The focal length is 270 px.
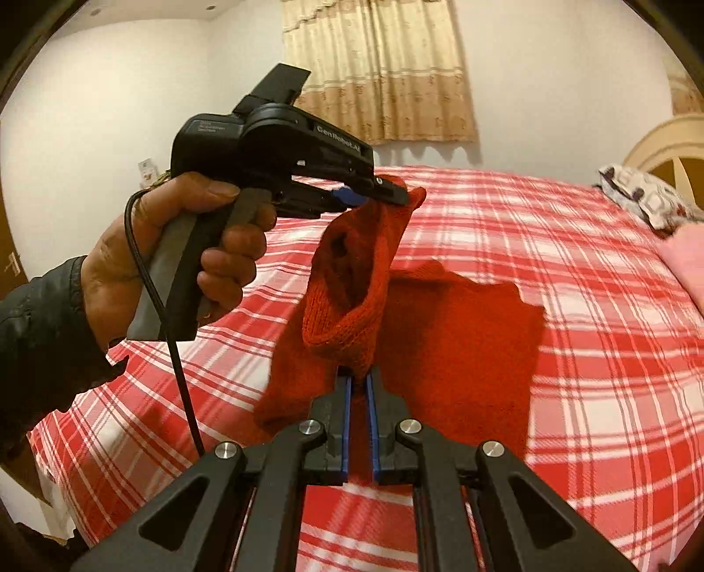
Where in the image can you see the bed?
(594, 273)

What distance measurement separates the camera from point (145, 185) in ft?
4.933

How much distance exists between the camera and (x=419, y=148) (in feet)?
6.012

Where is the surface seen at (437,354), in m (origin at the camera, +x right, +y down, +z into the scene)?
(0.074, 0.046, 0.233)

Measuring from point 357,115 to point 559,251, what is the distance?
1.979m

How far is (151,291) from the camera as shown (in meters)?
0.106

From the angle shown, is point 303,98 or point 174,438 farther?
point 303,98

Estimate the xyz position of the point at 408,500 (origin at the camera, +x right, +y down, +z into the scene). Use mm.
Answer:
(36, 134, 144)

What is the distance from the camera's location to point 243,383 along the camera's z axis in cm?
25.0

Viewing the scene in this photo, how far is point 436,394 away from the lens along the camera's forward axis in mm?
202

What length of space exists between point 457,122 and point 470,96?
252 mm

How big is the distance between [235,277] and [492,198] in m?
0.739

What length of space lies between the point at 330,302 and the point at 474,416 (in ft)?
0.471

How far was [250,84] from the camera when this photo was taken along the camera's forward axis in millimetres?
1844

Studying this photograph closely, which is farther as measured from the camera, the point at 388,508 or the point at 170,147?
the point at 170,147

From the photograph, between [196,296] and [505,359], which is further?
[505,359]

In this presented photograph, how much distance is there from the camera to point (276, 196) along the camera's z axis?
154 millimetres

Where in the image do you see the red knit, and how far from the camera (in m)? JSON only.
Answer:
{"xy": [462, 335], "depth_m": 0.248}

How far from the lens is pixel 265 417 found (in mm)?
205
